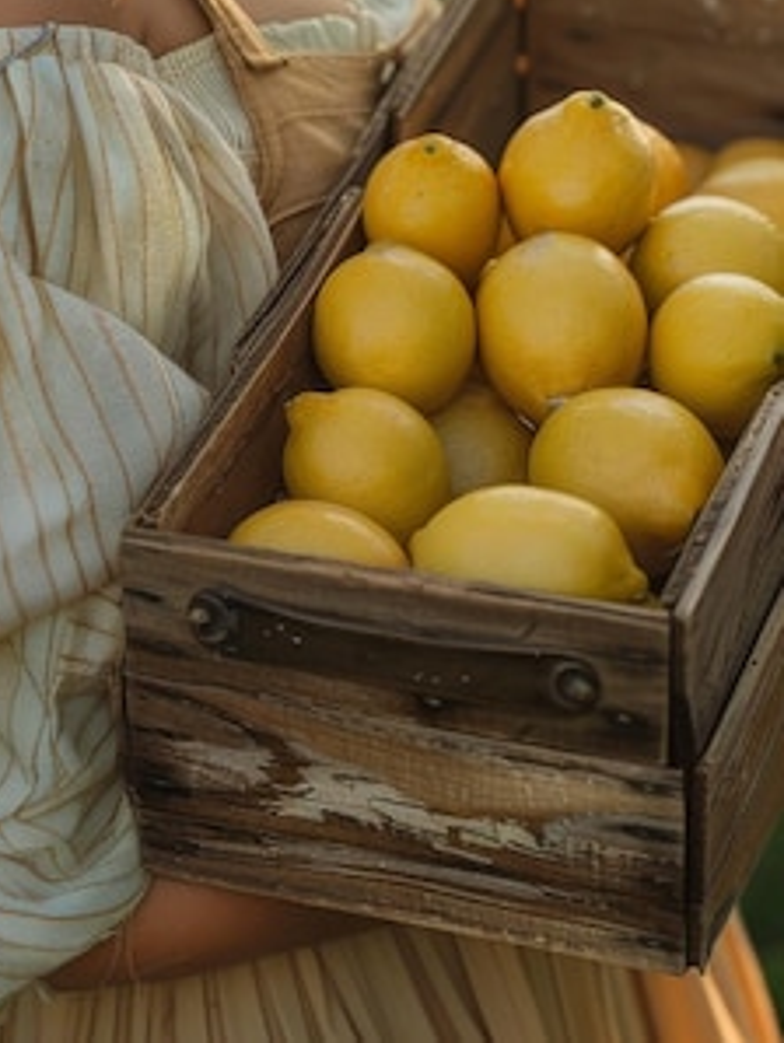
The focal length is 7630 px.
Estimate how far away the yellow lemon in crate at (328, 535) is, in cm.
235.0
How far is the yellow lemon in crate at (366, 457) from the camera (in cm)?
239.4
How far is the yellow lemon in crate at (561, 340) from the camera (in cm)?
243.2
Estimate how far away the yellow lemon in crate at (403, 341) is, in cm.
242.6
